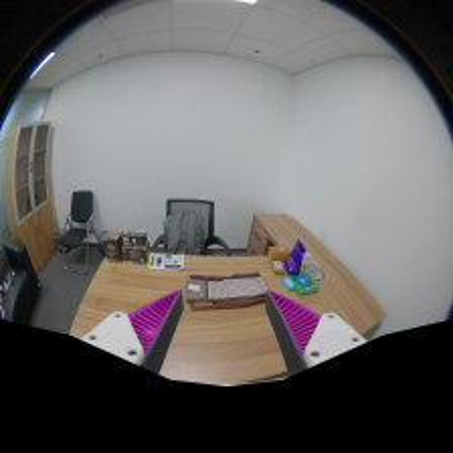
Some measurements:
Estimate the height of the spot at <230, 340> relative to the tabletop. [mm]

approx. 0 millimeters

